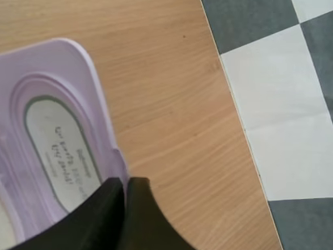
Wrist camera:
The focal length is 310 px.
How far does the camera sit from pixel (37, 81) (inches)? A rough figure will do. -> Pixel (37, 81) sits about 5 inches away.
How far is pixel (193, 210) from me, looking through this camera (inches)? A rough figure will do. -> Its depth is about 10 inches.
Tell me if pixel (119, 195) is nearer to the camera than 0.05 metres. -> no
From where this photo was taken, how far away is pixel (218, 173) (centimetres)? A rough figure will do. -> Roughly 26 centimetres from the viewpoint.
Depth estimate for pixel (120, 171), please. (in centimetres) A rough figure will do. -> It's roughly 13 centimetres from the lens.
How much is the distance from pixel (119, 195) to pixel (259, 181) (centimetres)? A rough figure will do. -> They're about 21 centimetres apart.
